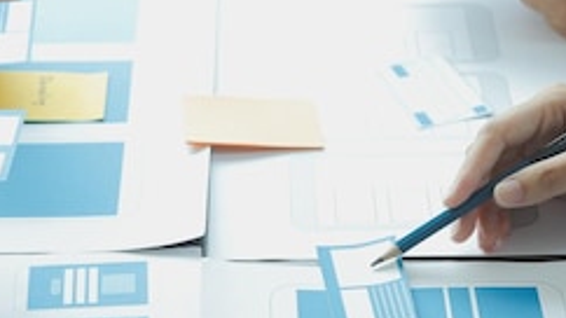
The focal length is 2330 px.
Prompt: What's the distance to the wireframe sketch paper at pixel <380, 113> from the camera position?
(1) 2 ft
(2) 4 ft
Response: 2

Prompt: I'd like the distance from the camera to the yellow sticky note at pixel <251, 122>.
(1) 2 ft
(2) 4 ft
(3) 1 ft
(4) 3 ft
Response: 2

